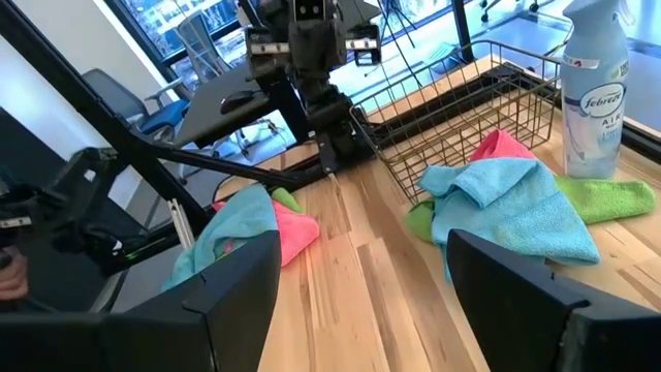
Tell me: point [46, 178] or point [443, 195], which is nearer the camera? point [443, 195]
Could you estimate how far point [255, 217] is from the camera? 590 mm
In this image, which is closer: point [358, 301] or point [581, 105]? point [581, 105]
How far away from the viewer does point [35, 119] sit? 2420 mm
